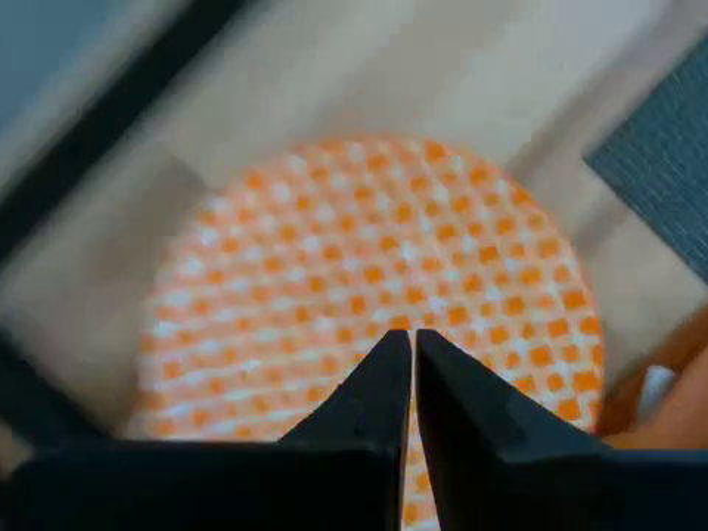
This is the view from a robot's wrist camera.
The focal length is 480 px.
need distance the point at 665,161 to the point at 92,248
A: 11.4 in B: 21.0 in

A

how far between the point at 210,47 and the point at 630,103
A: 8.2 in B: 35.2 in C: 21.7 in D: 13.4 in

A

How much distance lies between the point at 555,67 and the point at 306,393, point to point?
A: 29.5 in B: 15.3 in C: 4.1 in D: 7.9 in

D

